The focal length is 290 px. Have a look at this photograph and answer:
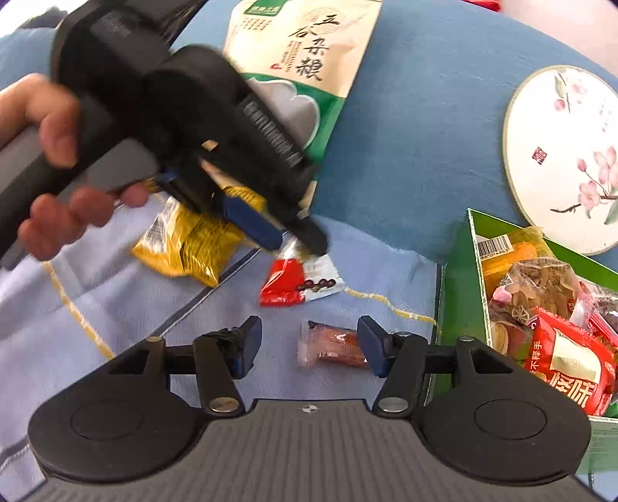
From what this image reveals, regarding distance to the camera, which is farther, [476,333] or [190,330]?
[190,330]

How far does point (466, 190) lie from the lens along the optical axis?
0.863 ft

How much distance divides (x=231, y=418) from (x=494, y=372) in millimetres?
74

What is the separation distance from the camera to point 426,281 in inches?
9.80

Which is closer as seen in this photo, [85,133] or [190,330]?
[85,133]

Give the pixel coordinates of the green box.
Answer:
[459,278]

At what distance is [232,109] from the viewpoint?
0.320 ft

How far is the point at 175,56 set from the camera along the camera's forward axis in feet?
0.277

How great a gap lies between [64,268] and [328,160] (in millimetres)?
285

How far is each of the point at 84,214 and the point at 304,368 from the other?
14.2 cm

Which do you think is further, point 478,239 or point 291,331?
point 478,239

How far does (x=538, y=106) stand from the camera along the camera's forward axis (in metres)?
0.195

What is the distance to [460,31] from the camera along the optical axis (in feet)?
0.749

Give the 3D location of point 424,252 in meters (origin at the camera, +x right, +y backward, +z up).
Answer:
(0.121, -0.294, -0.001)

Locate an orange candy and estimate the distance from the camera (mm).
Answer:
(332,345), 166 mm

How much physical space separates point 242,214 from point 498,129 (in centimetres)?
26.5

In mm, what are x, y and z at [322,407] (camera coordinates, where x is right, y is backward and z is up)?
(2, -57, -35)

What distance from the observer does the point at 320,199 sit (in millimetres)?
327

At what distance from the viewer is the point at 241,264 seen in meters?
0.229
